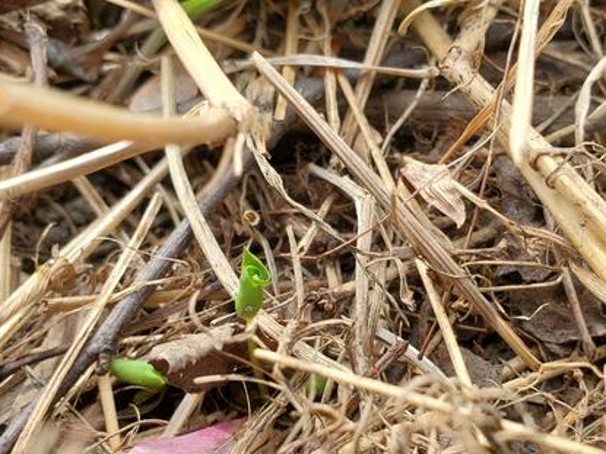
The decaying leaf fragment seen at [196, 356] width, in centimetres? Just the number. 0.7
Work out how far the decaying leaf fragment seen at [196, 356] is from the dark twig seen at [133, 301]. Measure in centimetres. Just the number. 1.4
Looking at this photo, what's the depth of the green sprout tip seen at [251, 286], in centimetres? Just the number. 17.0
How far is the decaying leaf fragment seen at [196, 356] from me, looking through this camera, in centimetres? Just the number. 17.4
